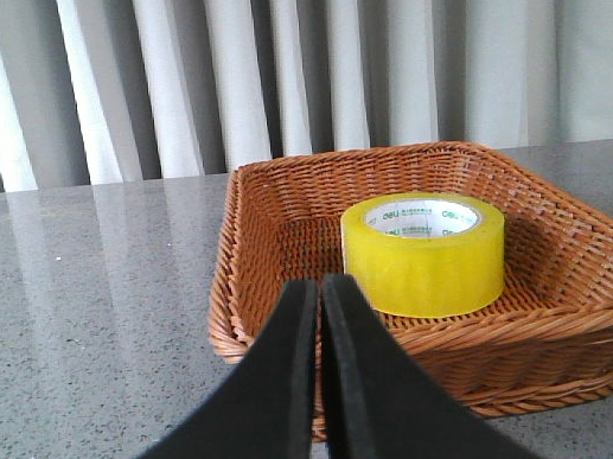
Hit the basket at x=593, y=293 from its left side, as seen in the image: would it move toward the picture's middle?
No.
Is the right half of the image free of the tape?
No.
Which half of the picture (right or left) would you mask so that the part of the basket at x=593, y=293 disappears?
Right.
